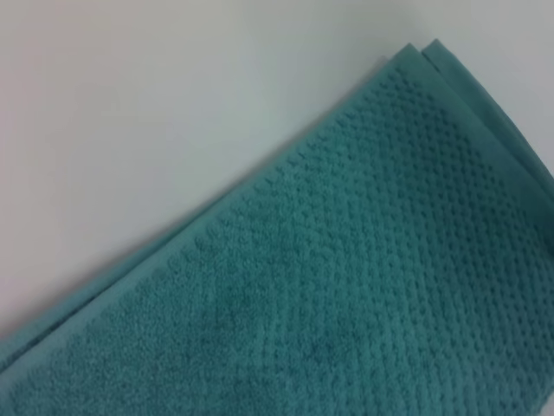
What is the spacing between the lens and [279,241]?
0.795 ft

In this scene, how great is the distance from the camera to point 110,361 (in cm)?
21.7

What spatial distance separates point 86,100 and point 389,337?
0.570ft

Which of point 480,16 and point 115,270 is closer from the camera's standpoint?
point 115,270

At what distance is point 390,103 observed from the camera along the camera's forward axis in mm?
271

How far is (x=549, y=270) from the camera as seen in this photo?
0.277 metres

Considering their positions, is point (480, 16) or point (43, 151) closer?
point (43, 151)

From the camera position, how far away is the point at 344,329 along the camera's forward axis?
24.3cm

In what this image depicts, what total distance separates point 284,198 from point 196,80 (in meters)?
0.069

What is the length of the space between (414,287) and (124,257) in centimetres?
13.5

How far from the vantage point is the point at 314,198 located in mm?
250

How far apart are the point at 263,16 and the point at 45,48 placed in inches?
3.99

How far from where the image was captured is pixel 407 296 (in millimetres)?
254

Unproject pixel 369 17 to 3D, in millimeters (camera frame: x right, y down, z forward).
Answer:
(48, -101, 276)

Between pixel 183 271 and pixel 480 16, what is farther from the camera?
pixel 480 16

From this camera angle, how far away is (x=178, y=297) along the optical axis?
0.744ft

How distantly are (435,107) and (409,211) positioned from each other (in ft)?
0.191

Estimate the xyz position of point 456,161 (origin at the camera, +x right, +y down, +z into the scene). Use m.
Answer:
(0.093, -0.027, 0.274)

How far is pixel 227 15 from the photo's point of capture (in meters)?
0.257

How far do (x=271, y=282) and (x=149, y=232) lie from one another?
0.058 meters

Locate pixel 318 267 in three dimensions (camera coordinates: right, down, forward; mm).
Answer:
(19, 25, 245)
